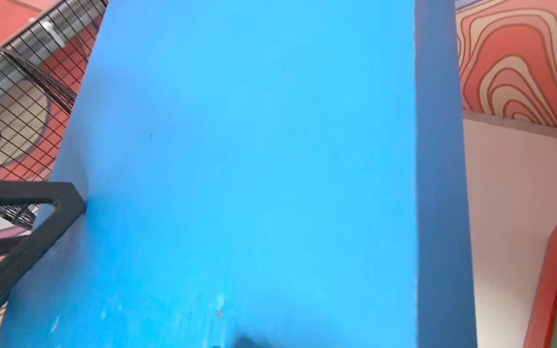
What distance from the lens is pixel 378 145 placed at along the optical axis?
8.2 cm

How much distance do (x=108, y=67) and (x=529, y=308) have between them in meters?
0.519

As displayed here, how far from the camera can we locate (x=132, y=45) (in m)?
0.224

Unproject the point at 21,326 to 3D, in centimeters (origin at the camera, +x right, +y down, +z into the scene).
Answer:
(-15.0, 8.4, 20.8)

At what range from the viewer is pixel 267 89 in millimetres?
120

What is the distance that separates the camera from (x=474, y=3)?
1.474 feet

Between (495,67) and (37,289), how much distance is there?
614mm

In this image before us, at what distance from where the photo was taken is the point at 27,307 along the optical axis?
0.209m

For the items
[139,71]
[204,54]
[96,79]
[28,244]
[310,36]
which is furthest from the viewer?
[96,79]

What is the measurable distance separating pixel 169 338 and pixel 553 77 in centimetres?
59.4

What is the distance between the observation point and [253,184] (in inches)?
4.35

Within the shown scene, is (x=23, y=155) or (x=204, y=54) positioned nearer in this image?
(x=204, y=54)

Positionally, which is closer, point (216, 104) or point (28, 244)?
point (216, 104)

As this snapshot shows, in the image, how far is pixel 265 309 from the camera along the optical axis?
9.4 cm

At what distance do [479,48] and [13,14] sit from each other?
62.6 centimetres

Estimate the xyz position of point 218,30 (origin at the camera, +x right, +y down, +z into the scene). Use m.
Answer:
(-0.027, -0.063, 0.157)

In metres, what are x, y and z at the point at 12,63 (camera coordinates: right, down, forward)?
(-0.303, -0.119, 0.413)

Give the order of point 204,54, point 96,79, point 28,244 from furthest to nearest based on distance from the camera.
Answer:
point 96,79, point 28,244, point 204,54

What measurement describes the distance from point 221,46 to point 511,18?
0.482 m

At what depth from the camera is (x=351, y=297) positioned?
0.079 meters

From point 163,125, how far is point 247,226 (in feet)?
0.272

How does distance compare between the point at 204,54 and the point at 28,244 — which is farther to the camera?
the point at 28,244

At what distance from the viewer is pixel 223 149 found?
0.128m
